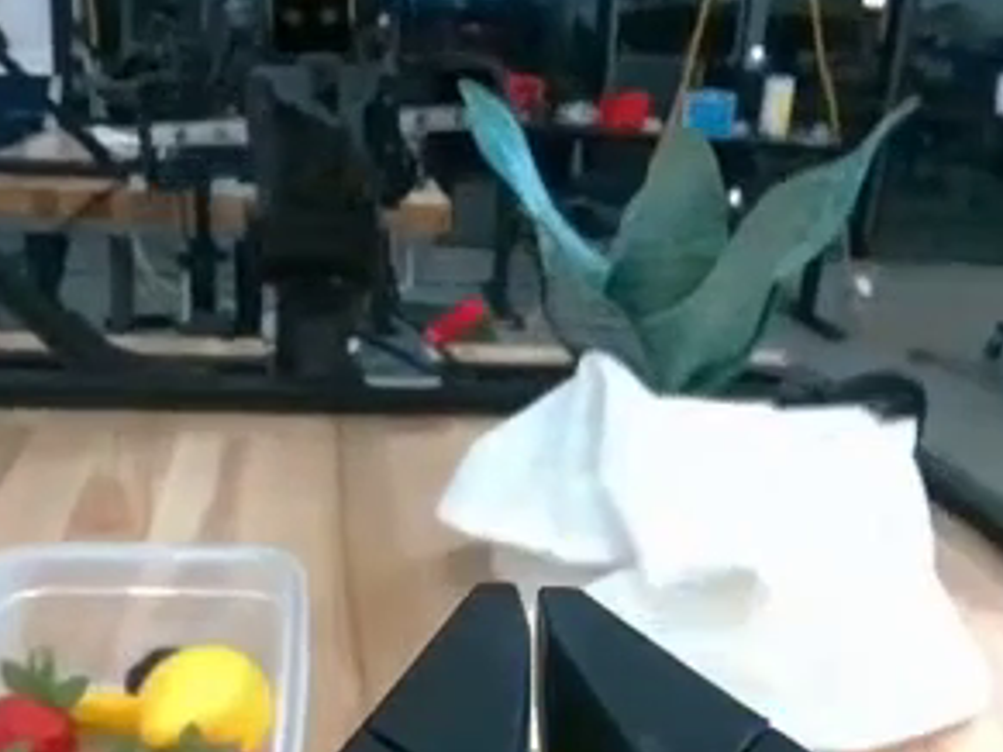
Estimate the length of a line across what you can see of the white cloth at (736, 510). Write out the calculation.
Actual span ≈ 20.9 cm
Edges: (549, 394), (988, 667)
Apparent span = √((988 − 549)² + (667 − 394)²) = 517 px
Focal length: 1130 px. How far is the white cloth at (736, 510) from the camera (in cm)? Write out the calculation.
Distance from the camera = focal length × actual span ÷ apparent span = 1130 × 20.9 ÷ 517 = 45.7 cm
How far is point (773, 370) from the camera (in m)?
0.791
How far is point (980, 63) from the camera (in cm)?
452.7
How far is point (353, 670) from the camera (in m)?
0.451
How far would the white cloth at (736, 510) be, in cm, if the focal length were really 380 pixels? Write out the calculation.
Distance from the camera = focal length × actual span ÷ apparent span = 380 × 20.9 ÷ 517 = 15.4 cm
